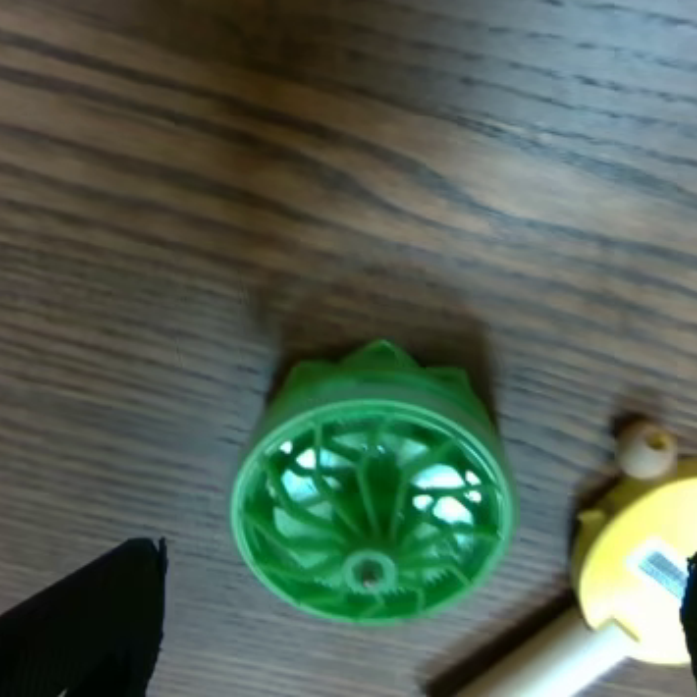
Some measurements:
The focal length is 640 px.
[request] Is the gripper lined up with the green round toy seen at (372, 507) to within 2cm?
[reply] Yes
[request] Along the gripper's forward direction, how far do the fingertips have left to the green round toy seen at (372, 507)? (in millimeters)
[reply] Around 12mm
